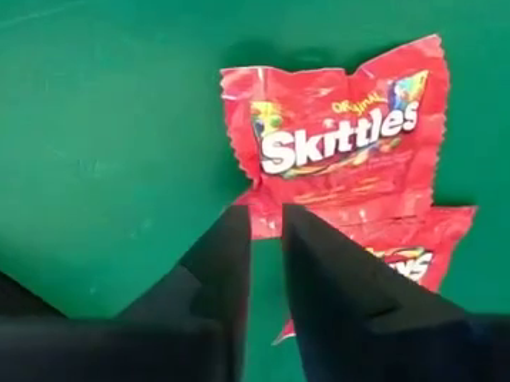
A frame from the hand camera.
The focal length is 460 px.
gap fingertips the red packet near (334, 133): 2 inches
